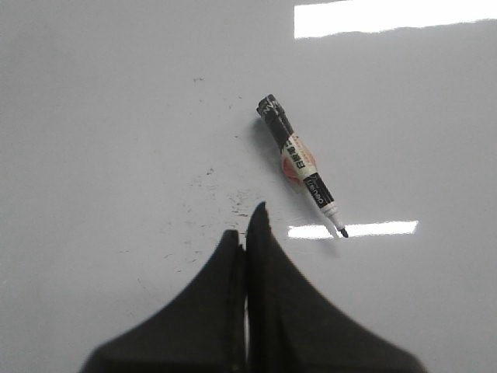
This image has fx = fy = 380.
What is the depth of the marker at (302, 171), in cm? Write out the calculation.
Physical span ≈ 13.7 cm
Opposite edges: (259, 101), (343, 236)
Apparent span = √((343 - 259)² + (236 - 101)²) = 159 px
Distance = focal length × physical span / apparent span = 380 × 13.7 / 159 = 32.7 cm
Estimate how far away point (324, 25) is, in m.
0.377
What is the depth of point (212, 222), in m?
0.339
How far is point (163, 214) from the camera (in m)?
0.342
